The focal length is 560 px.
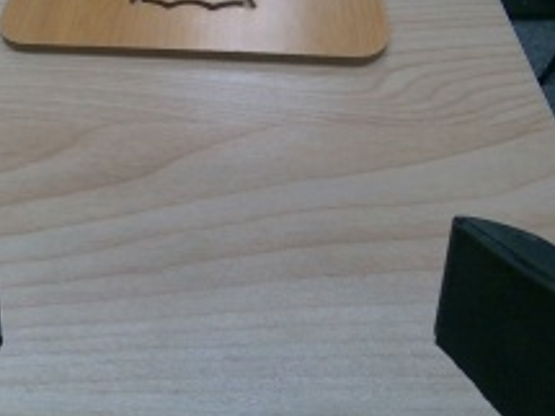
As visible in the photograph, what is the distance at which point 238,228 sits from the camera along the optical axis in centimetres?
15.9

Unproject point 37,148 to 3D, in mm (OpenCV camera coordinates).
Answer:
(-75, -19, 165)

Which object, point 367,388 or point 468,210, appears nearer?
point 367,388

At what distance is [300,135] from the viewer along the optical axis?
18.1cm

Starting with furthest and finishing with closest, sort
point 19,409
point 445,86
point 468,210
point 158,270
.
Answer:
point 445,86, point 468,210, point 158,270, point 19,409

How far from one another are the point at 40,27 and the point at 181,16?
0.170ft

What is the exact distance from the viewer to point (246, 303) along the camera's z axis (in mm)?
146

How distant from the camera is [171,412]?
5.03 inches

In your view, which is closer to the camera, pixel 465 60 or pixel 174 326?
pixel 174 326

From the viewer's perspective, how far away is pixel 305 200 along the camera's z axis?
16.7cm

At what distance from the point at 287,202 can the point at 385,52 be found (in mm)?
75

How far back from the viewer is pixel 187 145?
173mm

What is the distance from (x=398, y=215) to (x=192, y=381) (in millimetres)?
75

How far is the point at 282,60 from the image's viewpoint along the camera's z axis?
0.652 ft

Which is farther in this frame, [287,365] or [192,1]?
[192,1]

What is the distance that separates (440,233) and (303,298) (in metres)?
0.044

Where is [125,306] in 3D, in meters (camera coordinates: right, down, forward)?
(-0.039, 0.025, 0.141)

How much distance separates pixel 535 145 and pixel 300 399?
0.363 feet

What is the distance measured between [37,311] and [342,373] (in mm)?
78

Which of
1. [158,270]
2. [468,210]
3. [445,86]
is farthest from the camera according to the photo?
[445,86]

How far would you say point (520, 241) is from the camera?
0.292 ft

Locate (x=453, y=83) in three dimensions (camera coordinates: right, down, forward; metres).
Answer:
(0.057, -0.041, 0.201)

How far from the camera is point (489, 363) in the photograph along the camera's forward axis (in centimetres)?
8.9
